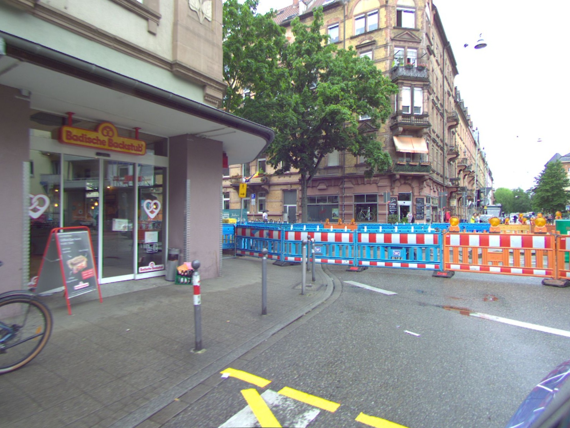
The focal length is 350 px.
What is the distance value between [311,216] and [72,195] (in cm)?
2044

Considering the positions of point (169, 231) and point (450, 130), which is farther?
point (450, 130)

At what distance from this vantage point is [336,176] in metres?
29.8

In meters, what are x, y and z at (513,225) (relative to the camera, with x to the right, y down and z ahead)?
(13.16, 0.64, 21.27)

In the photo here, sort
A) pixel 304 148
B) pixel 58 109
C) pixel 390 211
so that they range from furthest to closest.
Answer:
pixel 390 211 > pixel 304 148 > pixel 58 109

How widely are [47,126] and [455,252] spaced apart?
1450 centimetres

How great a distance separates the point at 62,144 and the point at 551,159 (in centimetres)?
9265

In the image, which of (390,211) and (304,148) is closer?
(304,148)

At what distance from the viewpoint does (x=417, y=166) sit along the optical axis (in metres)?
27.1

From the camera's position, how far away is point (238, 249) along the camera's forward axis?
38.8ft

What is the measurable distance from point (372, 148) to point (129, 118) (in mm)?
18912

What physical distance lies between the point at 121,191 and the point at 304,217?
51.0 ft

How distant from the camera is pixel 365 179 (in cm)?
2844

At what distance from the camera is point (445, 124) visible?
37123 mm

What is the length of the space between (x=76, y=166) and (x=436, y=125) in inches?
1189

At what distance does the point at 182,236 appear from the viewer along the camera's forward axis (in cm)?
717

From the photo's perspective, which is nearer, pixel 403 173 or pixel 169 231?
pixel 169 231

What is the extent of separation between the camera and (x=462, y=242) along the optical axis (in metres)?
8.75

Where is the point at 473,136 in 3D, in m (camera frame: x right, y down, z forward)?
(33.25, -13.15, 64.40)

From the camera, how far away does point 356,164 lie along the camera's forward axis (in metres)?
28.7

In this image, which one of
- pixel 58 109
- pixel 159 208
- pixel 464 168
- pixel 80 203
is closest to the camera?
pixel 58 109

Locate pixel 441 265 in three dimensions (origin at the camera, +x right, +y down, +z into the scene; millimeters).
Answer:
(3825, 1225, 8958)

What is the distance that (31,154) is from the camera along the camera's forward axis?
4643mm
